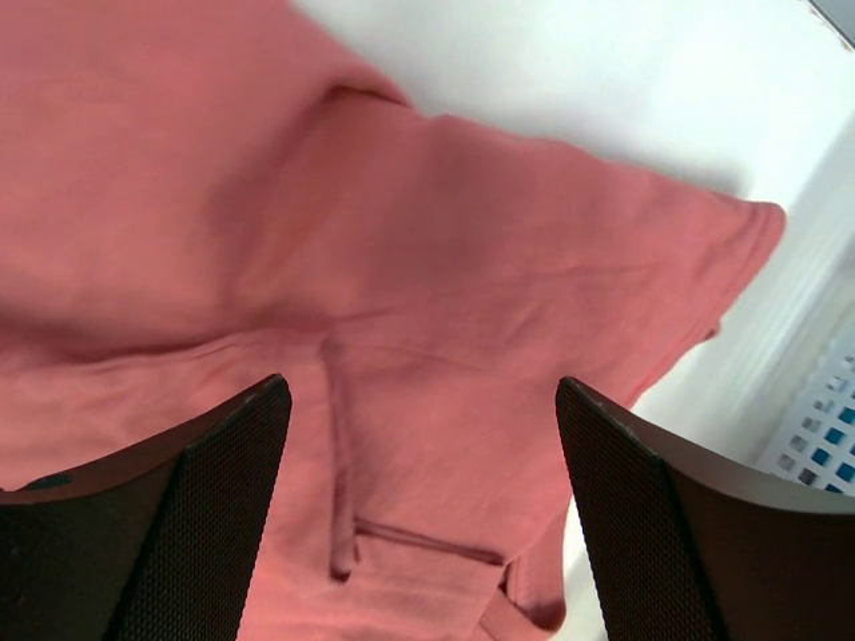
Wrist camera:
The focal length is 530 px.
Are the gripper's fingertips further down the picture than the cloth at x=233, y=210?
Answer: Yes.
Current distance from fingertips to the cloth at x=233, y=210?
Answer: That's about 8.6 cm.
